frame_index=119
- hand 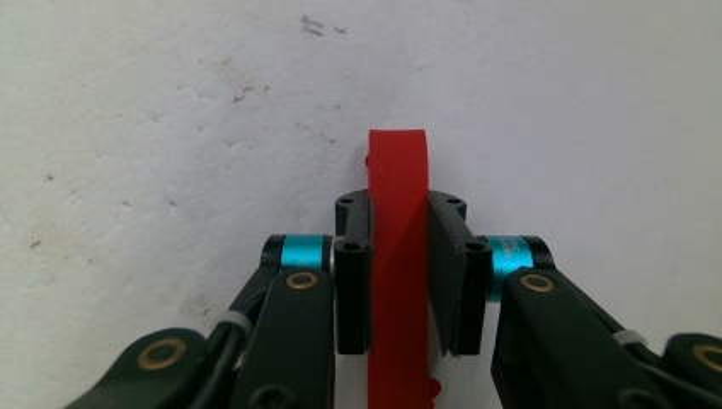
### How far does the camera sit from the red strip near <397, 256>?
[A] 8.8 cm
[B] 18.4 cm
A

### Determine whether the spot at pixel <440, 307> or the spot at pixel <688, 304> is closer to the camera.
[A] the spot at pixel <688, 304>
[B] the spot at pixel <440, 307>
B

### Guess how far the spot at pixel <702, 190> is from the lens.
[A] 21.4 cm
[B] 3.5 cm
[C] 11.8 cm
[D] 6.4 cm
C

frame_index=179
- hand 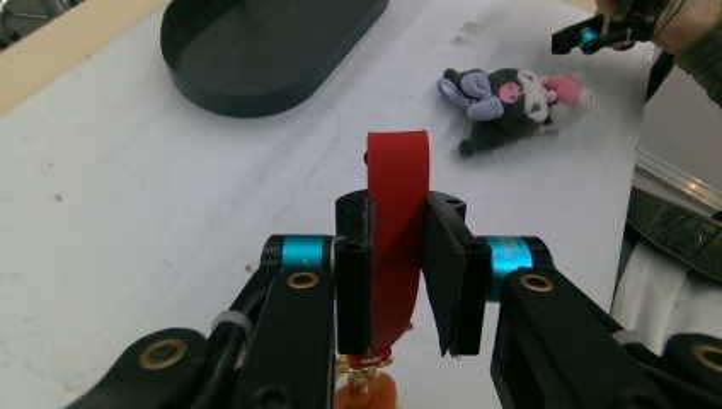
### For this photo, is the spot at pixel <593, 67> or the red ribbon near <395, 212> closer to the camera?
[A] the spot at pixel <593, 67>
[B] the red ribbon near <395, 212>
B

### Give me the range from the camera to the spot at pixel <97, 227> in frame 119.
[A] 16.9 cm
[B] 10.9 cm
B

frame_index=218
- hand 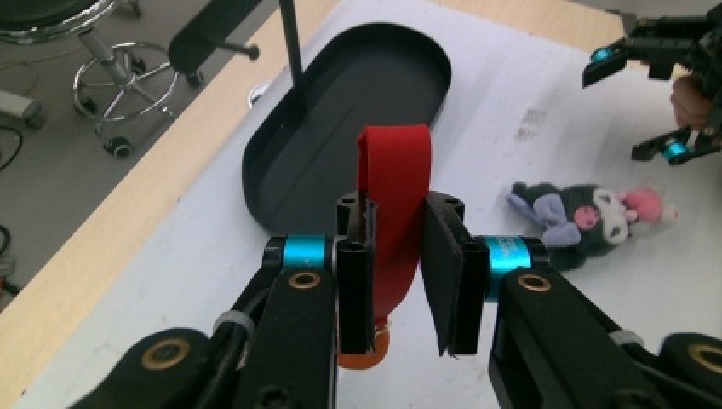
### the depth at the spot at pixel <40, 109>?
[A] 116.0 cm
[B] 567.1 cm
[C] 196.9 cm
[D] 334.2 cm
A

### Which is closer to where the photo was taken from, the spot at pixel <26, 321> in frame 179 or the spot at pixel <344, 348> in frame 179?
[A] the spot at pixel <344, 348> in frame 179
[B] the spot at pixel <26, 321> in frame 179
A

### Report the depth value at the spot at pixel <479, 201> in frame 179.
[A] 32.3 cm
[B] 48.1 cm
A

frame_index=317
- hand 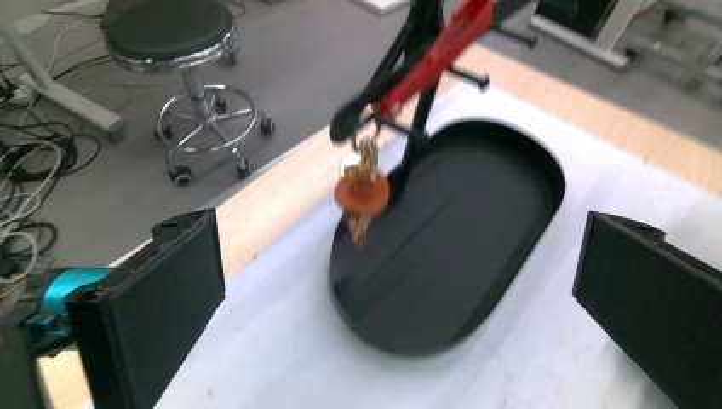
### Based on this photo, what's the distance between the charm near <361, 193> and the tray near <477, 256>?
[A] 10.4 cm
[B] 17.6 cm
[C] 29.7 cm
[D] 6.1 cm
B

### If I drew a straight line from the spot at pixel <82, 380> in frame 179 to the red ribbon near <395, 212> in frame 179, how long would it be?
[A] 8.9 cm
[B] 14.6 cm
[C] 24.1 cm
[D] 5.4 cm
C

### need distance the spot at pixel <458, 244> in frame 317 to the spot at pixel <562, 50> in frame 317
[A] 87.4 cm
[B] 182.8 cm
B

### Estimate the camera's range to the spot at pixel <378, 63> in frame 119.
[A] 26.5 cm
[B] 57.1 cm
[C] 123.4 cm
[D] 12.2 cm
D

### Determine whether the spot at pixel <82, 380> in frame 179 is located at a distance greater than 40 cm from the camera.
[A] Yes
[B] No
B

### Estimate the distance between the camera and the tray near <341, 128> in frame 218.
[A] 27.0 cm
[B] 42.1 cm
B

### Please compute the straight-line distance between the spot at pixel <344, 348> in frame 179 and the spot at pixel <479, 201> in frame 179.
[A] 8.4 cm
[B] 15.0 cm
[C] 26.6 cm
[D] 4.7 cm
C

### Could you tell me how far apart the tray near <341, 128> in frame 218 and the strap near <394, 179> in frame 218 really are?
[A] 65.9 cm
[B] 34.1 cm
B

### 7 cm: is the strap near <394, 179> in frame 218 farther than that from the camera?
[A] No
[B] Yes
B

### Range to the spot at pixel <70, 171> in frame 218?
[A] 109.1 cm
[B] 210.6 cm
A

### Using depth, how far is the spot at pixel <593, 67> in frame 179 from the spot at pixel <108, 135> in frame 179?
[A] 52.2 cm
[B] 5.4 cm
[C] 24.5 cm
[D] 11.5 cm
A

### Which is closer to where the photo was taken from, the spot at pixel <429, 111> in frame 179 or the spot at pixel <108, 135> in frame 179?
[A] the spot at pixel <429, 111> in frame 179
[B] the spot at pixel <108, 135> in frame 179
B

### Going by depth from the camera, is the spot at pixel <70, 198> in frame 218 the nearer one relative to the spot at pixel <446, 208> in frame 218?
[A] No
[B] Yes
A

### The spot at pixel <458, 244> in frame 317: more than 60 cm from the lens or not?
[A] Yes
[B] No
B

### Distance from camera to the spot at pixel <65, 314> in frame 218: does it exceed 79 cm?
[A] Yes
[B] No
B

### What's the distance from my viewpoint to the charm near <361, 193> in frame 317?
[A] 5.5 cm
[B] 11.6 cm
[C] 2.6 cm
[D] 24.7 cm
D

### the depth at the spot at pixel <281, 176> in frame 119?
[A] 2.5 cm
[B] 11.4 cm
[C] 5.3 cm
B

